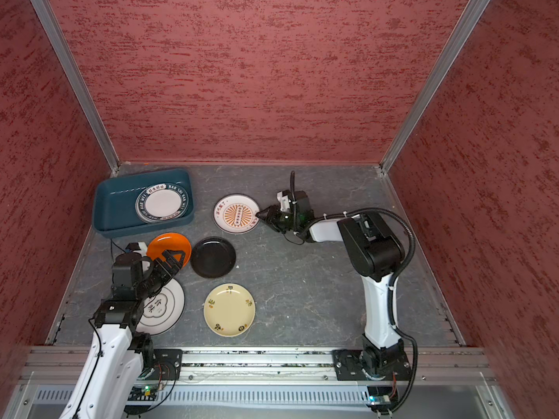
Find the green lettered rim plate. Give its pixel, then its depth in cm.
(163, 202), 107.0 cm
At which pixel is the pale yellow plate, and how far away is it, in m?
(229, 309), 0.847 m
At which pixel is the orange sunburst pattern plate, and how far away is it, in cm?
(234, 213), 106.8 cm
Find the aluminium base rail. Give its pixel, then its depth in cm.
(426, 364), 77.2 cm
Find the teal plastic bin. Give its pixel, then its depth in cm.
(116, 213), 106.7 cm
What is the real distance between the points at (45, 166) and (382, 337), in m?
1.00
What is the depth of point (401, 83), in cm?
99.9
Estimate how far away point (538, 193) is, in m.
0.64
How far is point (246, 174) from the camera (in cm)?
121.9
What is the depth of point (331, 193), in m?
1.16
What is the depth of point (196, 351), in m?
0.79
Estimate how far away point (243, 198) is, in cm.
111.5
